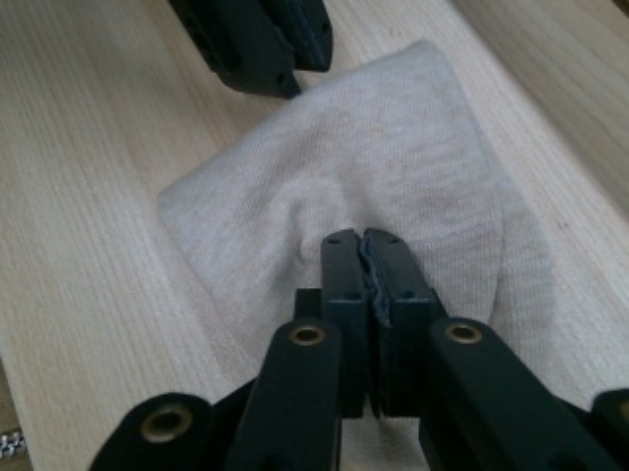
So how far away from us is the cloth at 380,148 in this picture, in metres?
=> 0.089m
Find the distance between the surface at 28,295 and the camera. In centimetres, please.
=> 12.7cm
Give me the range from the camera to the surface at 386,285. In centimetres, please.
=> 7.1cm
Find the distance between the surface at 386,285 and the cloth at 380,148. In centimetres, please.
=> 3.2cm
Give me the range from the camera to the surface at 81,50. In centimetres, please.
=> 15.1cm
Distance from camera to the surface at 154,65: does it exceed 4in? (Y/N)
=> Y
